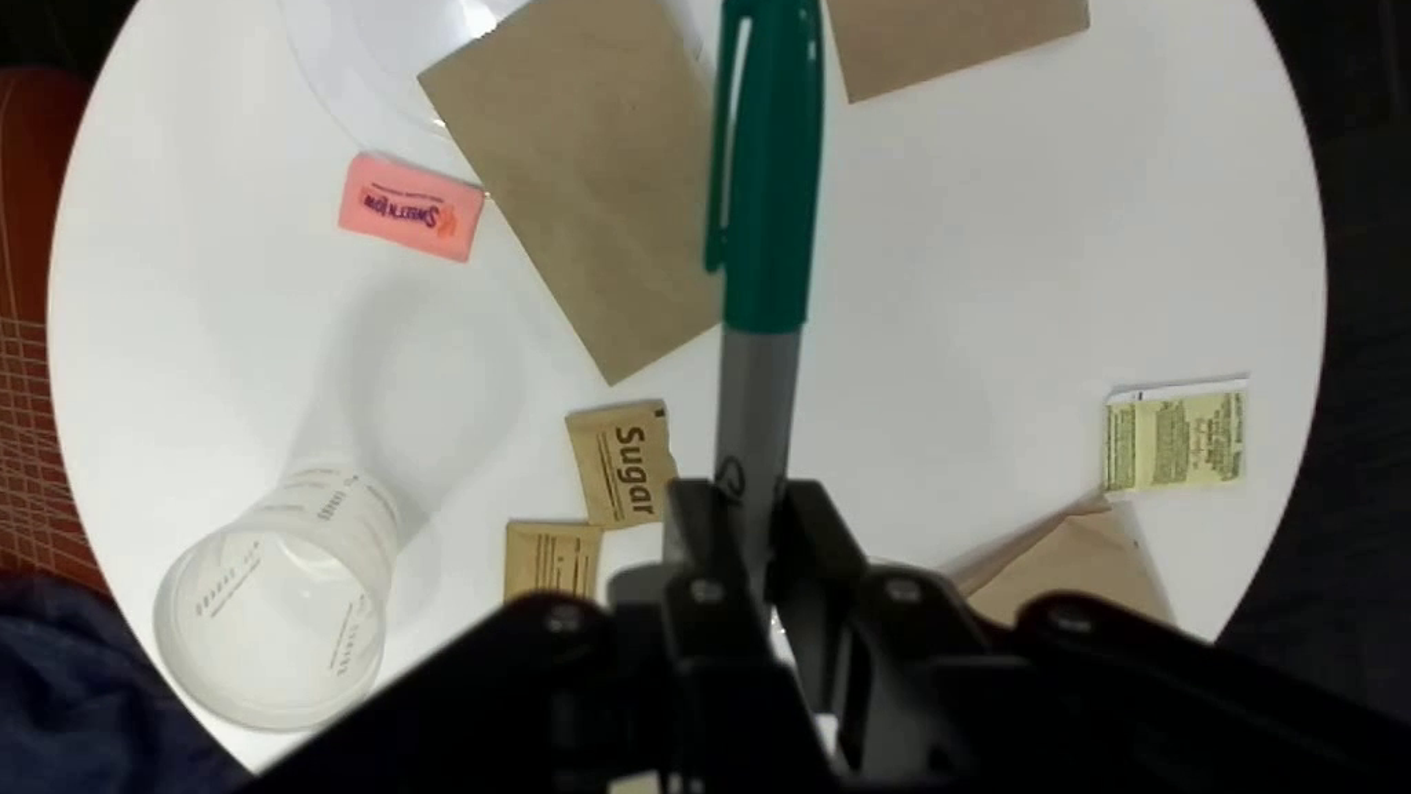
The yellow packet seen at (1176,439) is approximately 6.5 centimetres in width.
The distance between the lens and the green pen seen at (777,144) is 13.9 centimetres.
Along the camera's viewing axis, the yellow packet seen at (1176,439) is 47.9 centimetres out.
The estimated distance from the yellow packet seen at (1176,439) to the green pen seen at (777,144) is 43.1 centimetres.
